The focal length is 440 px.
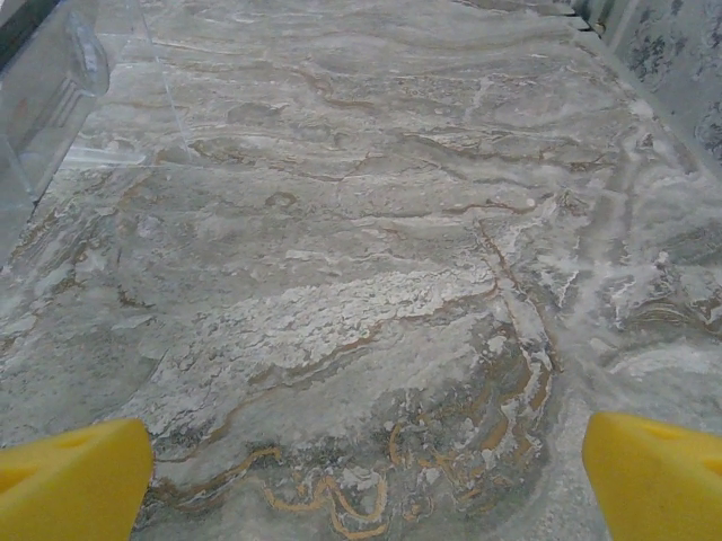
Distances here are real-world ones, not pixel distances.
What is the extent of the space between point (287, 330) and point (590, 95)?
254 mm

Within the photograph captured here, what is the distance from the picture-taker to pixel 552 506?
0.14 metres

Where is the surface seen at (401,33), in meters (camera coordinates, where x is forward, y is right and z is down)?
(0.331, 0.029, -0.180)

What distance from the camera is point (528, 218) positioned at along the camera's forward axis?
8.45 inches

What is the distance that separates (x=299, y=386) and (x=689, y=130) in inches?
13.42

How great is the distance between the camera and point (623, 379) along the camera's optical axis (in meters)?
0.16

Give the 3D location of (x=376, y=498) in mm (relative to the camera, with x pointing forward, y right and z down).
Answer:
(137, 4, 71)

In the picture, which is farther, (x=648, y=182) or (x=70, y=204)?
(x=648, y=182)

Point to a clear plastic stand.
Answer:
(51, 85)

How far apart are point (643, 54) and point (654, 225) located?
247 millimetres

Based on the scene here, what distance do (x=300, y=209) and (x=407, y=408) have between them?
10.8 centimetres

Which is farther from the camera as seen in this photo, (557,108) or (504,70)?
(504,70)

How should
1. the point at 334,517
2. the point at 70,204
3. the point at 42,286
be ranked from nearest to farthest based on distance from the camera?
the point at 334,517 < the point at 42,286 < the point at 70,204

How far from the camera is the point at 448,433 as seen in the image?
0.15m

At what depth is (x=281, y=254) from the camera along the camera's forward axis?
7.70 inches

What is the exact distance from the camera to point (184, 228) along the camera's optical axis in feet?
0.67

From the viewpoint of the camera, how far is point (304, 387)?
0.16 meters

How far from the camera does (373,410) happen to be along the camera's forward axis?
15.4 centimetres
